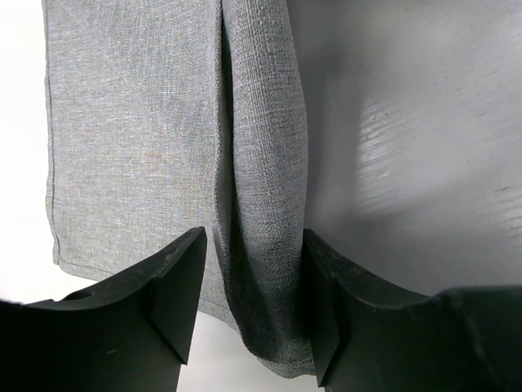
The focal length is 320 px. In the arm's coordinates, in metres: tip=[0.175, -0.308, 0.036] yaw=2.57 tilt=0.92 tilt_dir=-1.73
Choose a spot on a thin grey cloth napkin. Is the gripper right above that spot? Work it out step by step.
Thin grey cloth napkin: at (176, 112)
Where the gripper would land: (250, 235)
Offset right in the picture ≈ -0.060 m
Offset up in the picture ≈ 0.066 m
Picture right, in the arm's axes = (cos(yaw), sin(yaw)) = (cos(2.57), sin(2.57)) = (-0.841, 0.541)
Picture up, in the arm's axes = (-sin(yaw), cos(yaw)) = (-0.541, -0.841)
Move = offset right · picture right + offset up · picture up = -0.060 · (-0.841, 0.541) + 0.066 · (-0.541, -0.841) = (0.015, -0.088) m
Target = tip + move = (0.175, -0.308) + (0.015, -0.088) = (0.190, -0.396) m
Length of the move = √(0.015² + (-0.088)²) = 0.089 m
Lined up (within 0.02 m)? 0.089 ≥ 0.02, so no
